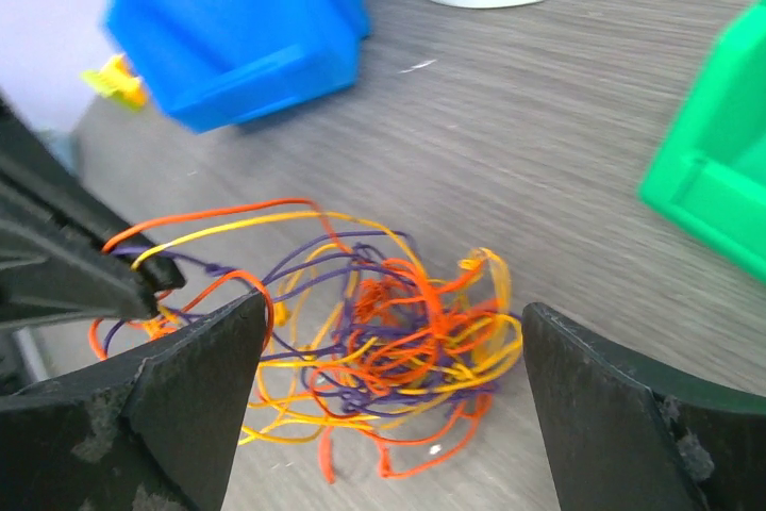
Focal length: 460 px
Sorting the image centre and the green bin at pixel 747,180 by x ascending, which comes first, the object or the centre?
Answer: the centre
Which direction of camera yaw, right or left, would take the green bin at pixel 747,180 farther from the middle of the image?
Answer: left
